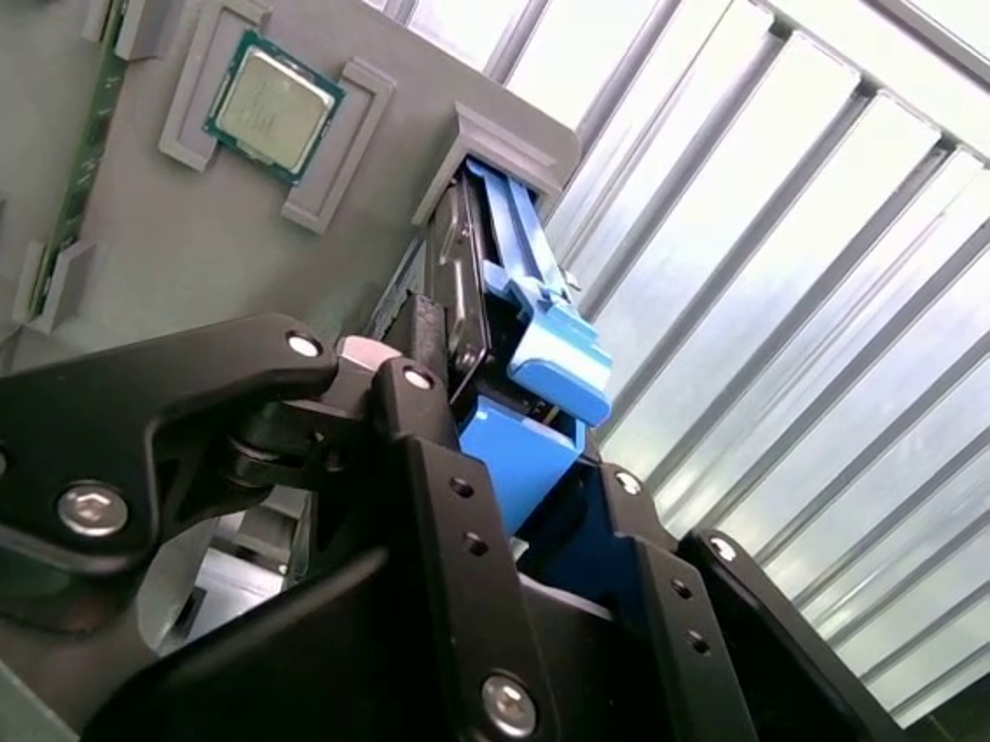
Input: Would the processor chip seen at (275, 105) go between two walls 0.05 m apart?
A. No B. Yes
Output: B
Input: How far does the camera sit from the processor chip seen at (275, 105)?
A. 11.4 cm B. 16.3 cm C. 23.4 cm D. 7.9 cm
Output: C
